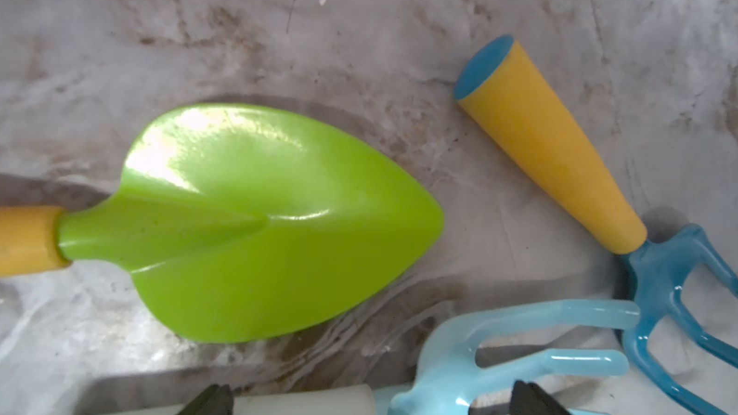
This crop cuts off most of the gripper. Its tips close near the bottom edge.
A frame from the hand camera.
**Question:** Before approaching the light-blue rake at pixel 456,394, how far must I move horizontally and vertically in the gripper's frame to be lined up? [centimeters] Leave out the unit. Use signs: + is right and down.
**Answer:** 3.3, 2.8

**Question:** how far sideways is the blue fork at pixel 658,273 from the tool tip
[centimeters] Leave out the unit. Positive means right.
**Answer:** 13.5

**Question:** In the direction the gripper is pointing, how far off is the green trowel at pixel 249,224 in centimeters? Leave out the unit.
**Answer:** 3.1

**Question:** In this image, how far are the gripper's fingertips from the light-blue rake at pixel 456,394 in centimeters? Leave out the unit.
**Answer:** 4.8

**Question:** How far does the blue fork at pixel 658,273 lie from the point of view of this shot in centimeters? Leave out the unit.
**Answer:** 14.9

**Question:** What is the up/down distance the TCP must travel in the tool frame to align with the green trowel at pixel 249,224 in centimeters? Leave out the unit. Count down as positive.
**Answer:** -4.0

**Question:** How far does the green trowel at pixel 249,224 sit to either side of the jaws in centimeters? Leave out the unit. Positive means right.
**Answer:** -4.3

